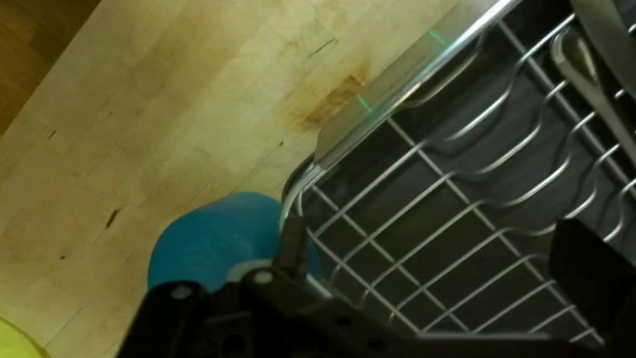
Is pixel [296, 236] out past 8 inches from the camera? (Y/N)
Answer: N
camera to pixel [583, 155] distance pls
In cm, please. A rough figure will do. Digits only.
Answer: 34
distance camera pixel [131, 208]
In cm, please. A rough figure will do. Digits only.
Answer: 40
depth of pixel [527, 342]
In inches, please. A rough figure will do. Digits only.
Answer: 4
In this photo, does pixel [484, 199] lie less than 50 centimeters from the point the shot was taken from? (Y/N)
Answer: Y
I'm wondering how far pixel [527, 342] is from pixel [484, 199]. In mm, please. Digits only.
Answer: 283
